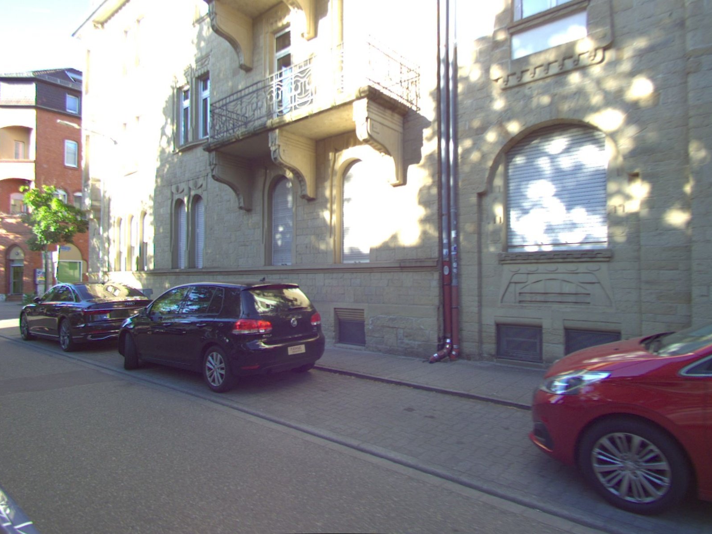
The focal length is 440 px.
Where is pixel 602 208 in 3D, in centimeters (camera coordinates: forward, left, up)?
(666, -361, 84)

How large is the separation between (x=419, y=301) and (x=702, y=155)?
170 inches

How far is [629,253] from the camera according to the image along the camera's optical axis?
6275mm

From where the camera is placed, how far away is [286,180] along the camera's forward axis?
34.6 ft

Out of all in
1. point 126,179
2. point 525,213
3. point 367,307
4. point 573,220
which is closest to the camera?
point 573,220

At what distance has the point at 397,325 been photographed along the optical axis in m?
8.12

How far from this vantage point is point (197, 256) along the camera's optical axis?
12.9 metres

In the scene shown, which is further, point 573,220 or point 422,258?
point 422,258

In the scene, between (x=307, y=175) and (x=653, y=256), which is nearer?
(x=653, y=256)

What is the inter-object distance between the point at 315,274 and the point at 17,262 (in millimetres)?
30243

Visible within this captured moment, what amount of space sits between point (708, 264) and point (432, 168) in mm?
4040

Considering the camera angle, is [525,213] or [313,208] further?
[313,208]

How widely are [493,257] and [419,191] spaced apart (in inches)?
67.0

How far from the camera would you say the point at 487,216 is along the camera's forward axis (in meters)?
7.60

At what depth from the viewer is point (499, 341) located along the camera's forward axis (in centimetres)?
745

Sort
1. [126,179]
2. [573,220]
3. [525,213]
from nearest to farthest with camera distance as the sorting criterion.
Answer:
[573,220], [525,213], [126,179]

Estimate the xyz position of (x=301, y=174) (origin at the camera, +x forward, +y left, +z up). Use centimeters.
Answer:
(931, 115, 190)

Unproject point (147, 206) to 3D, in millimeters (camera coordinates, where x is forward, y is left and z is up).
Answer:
(15242, 7305, 2066)

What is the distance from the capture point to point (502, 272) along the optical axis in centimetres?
738

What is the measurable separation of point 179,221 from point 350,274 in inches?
290

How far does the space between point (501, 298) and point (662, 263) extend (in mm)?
2214

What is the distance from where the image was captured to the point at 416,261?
7.86m

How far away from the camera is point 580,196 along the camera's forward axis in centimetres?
682
